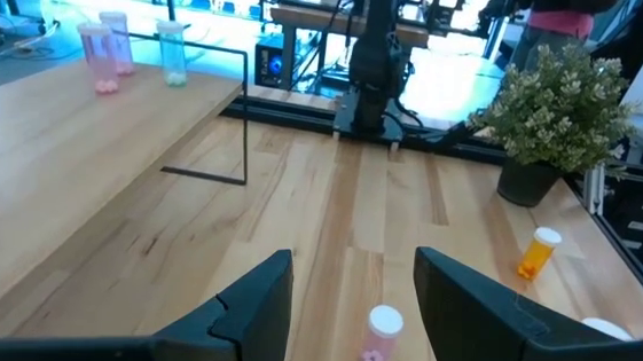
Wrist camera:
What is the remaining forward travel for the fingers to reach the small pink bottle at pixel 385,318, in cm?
14.4 centimetres.
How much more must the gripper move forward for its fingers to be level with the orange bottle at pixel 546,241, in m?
0.271 metres.
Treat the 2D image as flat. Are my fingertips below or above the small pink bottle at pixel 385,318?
Above.
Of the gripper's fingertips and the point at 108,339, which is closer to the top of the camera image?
The gripper's fingertips.
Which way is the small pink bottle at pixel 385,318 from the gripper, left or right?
Right.
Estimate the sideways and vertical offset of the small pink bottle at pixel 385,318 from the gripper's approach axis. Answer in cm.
4.1 centimetres right and 12.9 centimetres down.
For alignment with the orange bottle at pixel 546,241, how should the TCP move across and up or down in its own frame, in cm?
23.9 centimetres right and 12.5 centimetres down.
